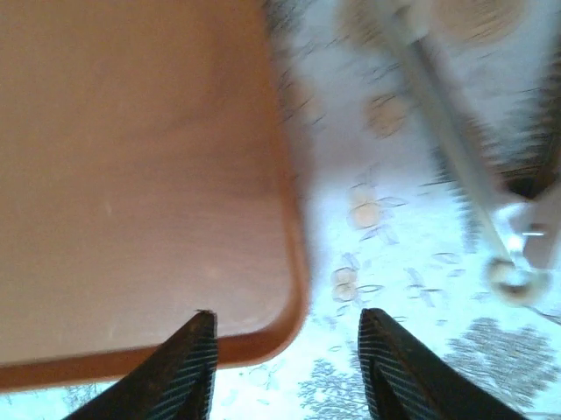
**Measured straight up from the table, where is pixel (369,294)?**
Roughly 0.000m.

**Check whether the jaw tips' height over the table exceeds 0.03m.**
Yes.

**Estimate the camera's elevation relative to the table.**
Roughly 0.151m.

